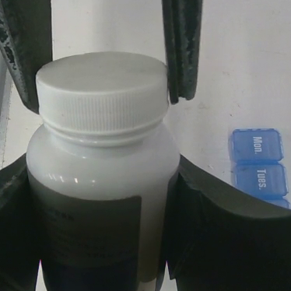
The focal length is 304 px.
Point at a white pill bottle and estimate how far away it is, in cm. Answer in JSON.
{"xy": [102, 165], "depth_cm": 8.1}
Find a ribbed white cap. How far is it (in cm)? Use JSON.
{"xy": [100, 100], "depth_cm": 7.3}
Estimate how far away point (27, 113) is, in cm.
32.1
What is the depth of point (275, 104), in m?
0.28
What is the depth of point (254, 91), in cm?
28.9
